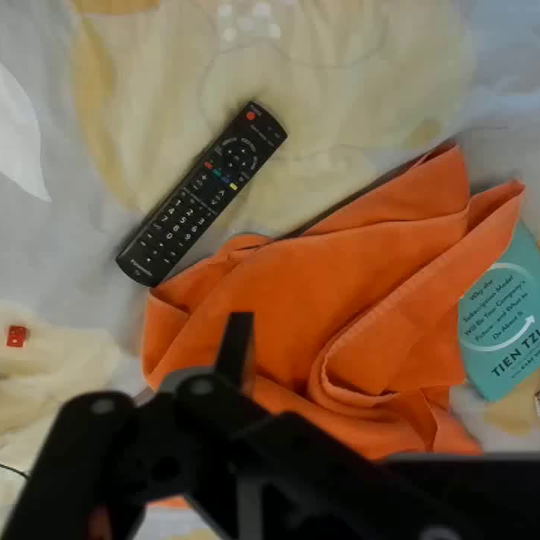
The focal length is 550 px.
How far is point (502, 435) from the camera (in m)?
0.725
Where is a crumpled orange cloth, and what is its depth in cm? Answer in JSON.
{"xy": [299, 299], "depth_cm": 56.5}
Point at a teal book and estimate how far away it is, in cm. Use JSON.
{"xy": [509, 331], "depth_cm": 65.2}
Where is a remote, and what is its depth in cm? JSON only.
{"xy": [202, 196], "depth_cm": 52.9}
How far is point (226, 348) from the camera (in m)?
0.135
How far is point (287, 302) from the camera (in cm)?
56.3
